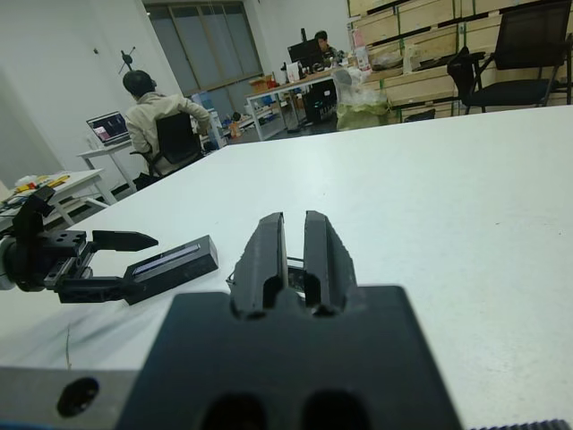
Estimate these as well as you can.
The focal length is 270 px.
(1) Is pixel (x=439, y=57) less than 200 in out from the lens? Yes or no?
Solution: yes
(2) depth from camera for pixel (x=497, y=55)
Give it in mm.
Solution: 1803
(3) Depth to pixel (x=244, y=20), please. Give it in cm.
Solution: 449.9
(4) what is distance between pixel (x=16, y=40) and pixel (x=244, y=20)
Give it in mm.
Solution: 3287
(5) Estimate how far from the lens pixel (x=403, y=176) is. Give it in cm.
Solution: 40.9
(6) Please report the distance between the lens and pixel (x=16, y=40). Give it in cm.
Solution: 241.8
